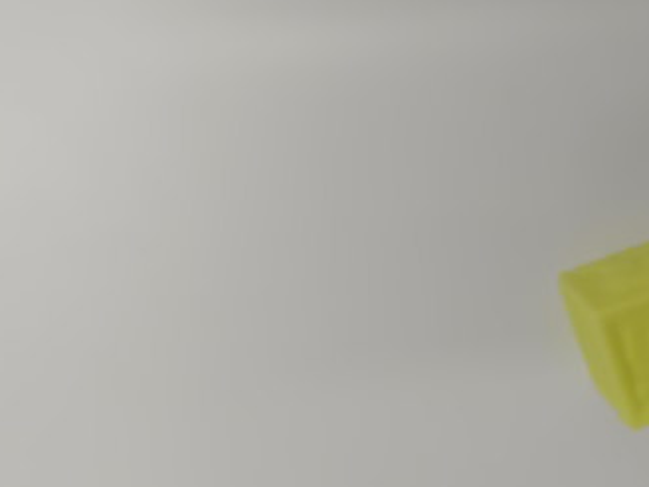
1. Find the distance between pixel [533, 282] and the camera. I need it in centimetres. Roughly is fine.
approximately 45 centimeters
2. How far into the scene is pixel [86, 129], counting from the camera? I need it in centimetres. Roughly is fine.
approximately 43 centimeters
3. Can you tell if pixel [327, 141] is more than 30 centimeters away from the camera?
yes
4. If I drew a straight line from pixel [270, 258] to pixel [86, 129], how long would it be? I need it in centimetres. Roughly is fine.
approximately 10 centimeters
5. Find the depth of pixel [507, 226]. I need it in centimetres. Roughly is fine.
approximately 44 centimeters
